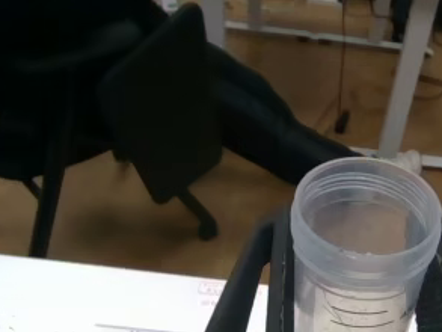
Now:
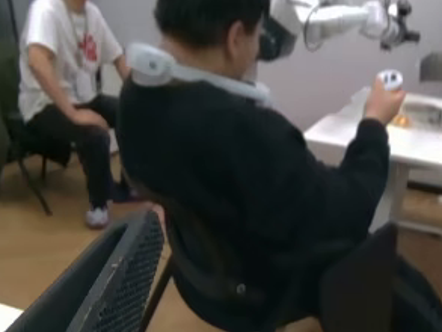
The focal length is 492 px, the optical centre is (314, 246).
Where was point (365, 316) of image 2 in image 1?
[182, 134]
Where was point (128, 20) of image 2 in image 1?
out of view
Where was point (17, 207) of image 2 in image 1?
out of view
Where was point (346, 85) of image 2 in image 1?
out of view
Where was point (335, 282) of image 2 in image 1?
[120, 93]
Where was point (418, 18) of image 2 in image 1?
out of view
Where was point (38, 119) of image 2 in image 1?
out of view
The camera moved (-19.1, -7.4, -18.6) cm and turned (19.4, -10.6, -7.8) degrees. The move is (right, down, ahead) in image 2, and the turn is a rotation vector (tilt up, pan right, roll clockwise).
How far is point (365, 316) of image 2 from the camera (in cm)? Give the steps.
In image 1: (182, 134)
Lens distortion: small
With the camera's turn undone = (182, 134) rotated by (-19.4, 10.6, 7.8) degrees = (283, 294)
Parallax in x = 283 - 365 = -82 px
Pixels from centre = 283 - 314 = -31 px
Depth = (focal length × move right - pixels from centre × move ahead) / parallax = (492 × (-19.1) - (-31) × (-18.6)) / (-82) = (-9397.2 - 576.6) / (-82) = -9973.8 / (-82) = 121.6 cm
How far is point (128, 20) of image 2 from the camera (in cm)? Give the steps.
In image 1: out of view, so can't triangulate
Estimated depth ≈ 318.8 cm
